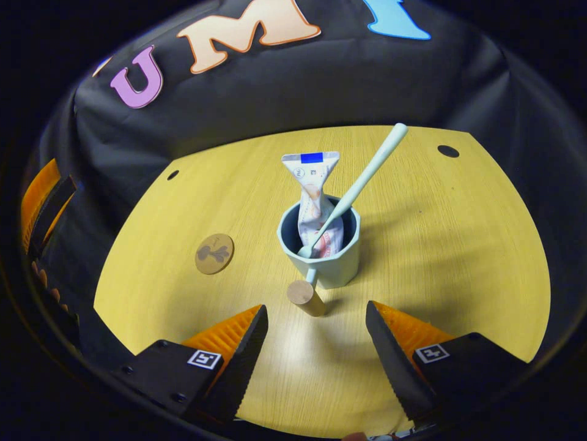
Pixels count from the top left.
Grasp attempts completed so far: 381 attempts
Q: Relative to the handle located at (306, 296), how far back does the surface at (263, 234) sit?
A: 0.18 meters
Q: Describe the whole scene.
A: A pale blue-green cup holding a tube and a long-handled item stands on a light wooden table, with a round brown disc lying to its left. Two black and orange gripper fingers reach in from the bottom. Behind the table is a dark cloth backdrop with colourful letters on it.
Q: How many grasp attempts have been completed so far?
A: So far, 381 grasp attempts have been completed.
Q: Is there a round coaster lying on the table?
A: Yes, there is.
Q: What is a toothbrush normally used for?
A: It is used for cleaning teeth.
